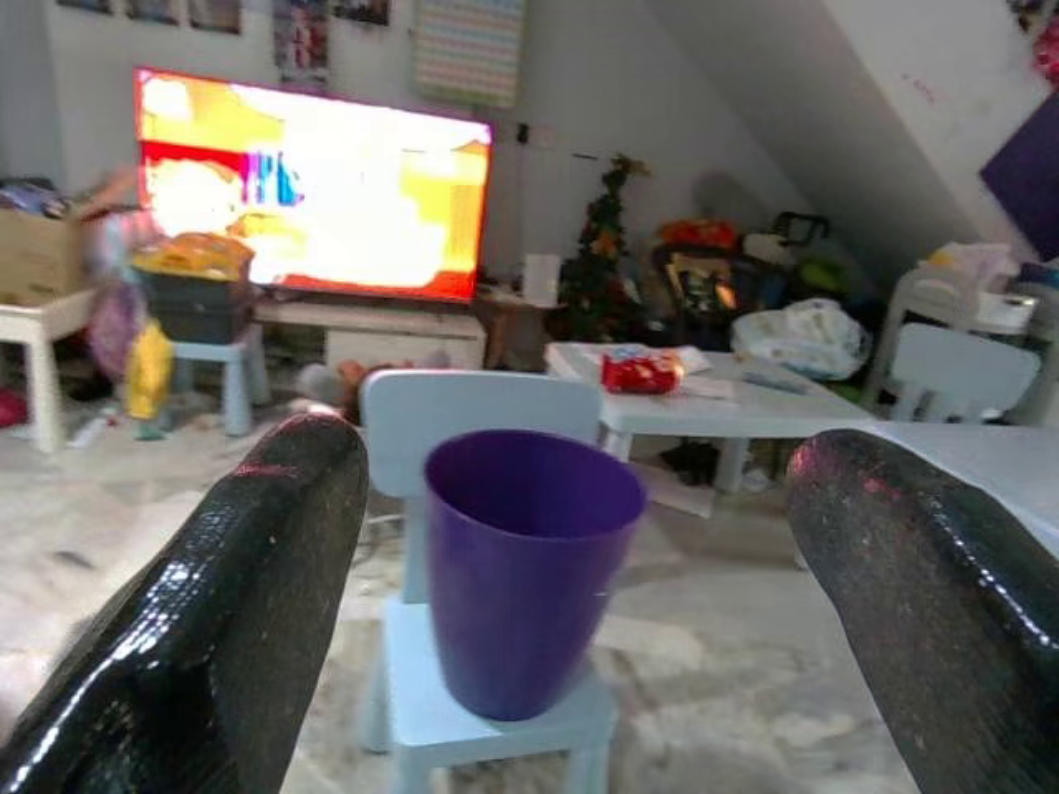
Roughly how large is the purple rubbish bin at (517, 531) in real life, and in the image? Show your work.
True size ≈ 35.8 cm
Endpoints: (453, 696), (554, 437)
Size in the image = √((554 - 453)² + (696 - 437)²) = 278 px
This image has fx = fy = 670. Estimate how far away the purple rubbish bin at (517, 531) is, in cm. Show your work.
Distance = focal length × true size / size in the image = 670 × 35.8 / 278 = 86.3 cm
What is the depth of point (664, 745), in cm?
117.2
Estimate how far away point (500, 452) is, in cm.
91.2
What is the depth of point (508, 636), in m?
0.794
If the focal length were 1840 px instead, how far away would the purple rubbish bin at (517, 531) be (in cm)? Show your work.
Distance = focal length × true size / size in the image = 1840 × 35.8 / 278 = 236.9 cm
